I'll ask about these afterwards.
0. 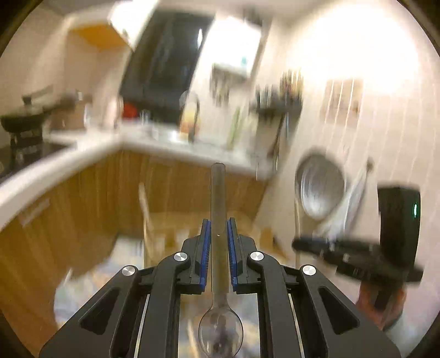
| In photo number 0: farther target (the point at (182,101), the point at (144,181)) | the point at (182,101) |
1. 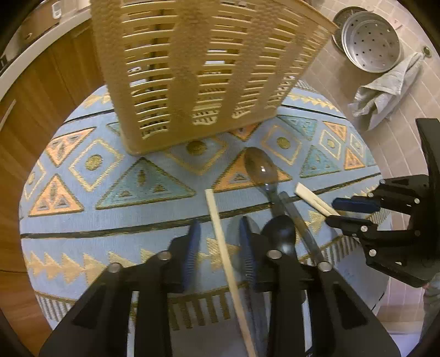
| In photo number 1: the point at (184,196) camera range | 13.7 centimeters |
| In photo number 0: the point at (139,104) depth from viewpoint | 136.6 centimeters |
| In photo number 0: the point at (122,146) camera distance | 91.2 centimeters |
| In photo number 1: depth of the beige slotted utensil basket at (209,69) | 9.0 centimeters |
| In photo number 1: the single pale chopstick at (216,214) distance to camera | 13.7 centimeters |
